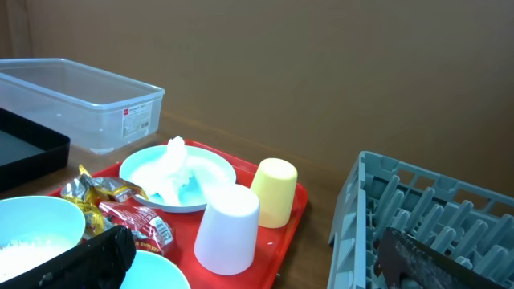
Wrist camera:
Trimming a strip off just one side edge, which side, left or right, would you crop to cut out the yellow cup but keep the dark red wrapper?
right
Should a centred tool travel away from or towards the right side of the frame to grab the dark red wrapper?
away from
